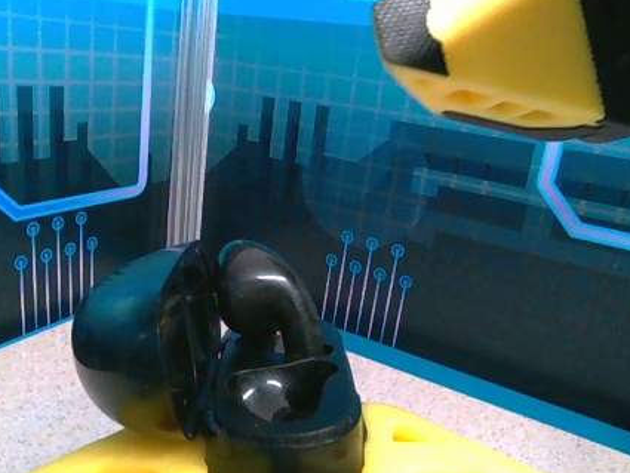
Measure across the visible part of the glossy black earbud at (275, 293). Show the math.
True span ~ 1.2 cm
Edge pixels: (256, 336), (289, 265)
Apparent span = sqrt((289 - 256)**2 + (336 - 265)**2) = 78 px
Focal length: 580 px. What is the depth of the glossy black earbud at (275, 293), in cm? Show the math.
Distance from the camera = focal length * true span / apparent span = 580 * 1.2 / 78 = 8.9 cm
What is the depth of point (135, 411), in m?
0.07
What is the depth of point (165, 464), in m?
0.07
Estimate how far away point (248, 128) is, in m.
0.84
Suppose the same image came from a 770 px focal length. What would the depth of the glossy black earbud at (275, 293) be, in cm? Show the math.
Distance from the camera = focal length * true span / apparent span = 770 * 1.2 / 78 = 11.8 cm
